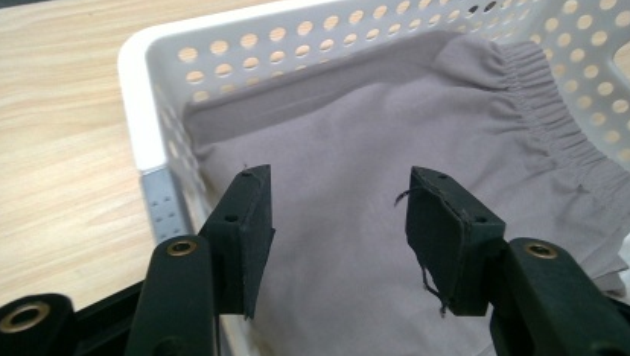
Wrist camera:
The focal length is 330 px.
<question>If you stretched a string from the surface at <396, 242> straight to the surface at <407, 280>, how long would it be?</question>
<answer>21 millimeters</answer>
<question>Which one is more in the foreground, the surface at <49, 41> or the surface at <407, 280>?</question>
<answer>the surface at <407, 280></answer>
<question>Between the surface at <288, 306> and the surface at <55, 81>, which is nearer the lens?</question>
<answer>the surface at <288, 306></answer>
<question>The surface at <375, 57> closer than 300 millimeters to the lens?</question>
<answer>yes</answer>
<question>Now determine: the surface at <451, 64> or the surface at <396, 242>, which is farther from the camera?</question>
<answer>the surface at <451, 64></answer>
<question>Measure how far the surface at <451, 64> and the surface at <55, 81> are from each other.</question>
<answer>262 millimeters</answer>
<question>I'd like to know the distance between the surface at <375, 57> and the surface at <288, 306>.</question>
<answer>158 millimeters</answer>
